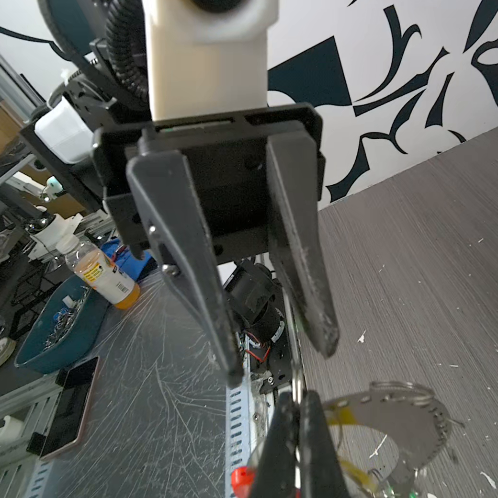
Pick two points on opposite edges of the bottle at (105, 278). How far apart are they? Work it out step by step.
True size ≈ 20.1 cm
Edge pixels: (61, 238), (133, 303)
Size in pixels = √((133 − 61)² + (303 − 238)²) = 97 px
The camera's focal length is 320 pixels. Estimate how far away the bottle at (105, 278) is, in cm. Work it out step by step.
Distance from the camera = focal length × true size / size in pixels = 320 × 20.1 / 97 = 66.3 cm
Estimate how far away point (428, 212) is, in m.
0.609
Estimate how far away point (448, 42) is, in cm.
65.0
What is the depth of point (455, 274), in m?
0.501
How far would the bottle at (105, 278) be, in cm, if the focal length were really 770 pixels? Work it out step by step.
Distance from the camera = focal length × true size / size in pixels = 770 × 20.1 / 97 = 159.6 cm
